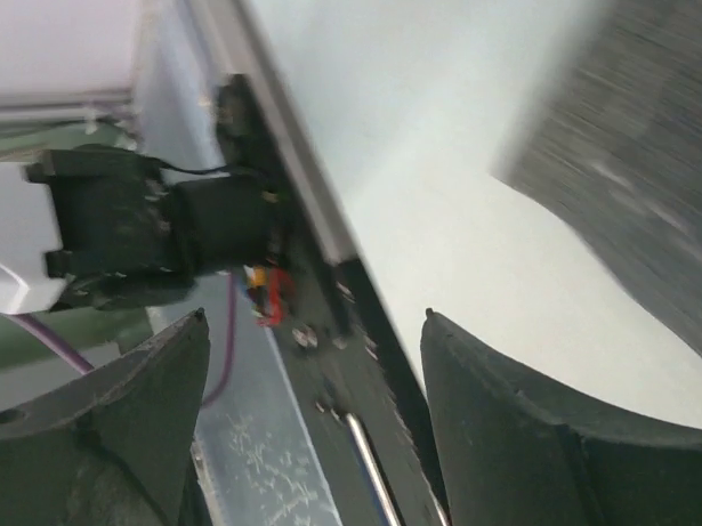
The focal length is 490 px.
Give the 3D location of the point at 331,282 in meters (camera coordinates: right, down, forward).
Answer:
(-0.012, 0.012, 0.294)

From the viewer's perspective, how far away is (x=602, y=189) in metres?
0.160

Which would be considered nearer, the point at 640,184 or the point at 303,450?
the point at 640,184

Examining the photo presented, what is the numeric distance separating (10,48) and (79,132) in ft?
0.388

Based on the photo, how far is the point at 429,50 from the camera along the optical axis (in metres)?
0.203

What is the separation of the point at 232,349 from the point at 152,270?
0.235 metres

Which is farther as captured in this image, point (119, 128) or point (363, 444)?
point (119, 128)

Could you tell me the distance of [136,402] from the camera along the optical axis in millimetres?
85

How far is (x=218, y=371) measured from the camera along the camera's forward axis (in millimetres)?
529

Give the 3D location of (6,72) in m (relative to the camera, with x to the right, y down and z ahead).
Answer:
(-0.365, -0.202, 0.493)

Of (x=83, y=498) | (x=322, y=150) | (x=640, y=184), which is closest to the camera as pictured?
(x=83, y=498)

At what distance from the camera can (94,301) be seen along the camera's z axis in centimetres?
24.5

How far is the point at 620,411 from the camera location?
80 mm

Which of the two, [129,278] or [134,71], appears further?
[134,71]

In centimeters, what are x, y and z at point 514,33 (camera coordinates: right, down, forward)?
(5.6, -7.9, 17.2)

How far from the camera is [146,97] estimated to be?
542 millimetres

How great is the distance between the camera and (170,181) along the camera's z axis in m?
0.305

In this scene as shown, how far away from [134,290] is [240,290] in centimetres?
17.2

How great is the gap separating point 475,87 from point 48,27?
1.591 feet

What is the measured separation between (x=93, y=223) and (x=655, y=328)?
0.239m

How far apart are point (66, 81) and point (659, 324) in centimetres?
61.0

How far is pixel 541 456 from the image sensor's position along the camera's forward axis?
71 millimetres

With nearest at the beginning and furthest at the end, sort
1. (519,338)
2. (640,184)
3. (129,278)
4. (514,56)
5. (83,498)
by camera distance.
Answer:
(83,498)
(640,184)
(514,56)
(519,338)
(129,278)
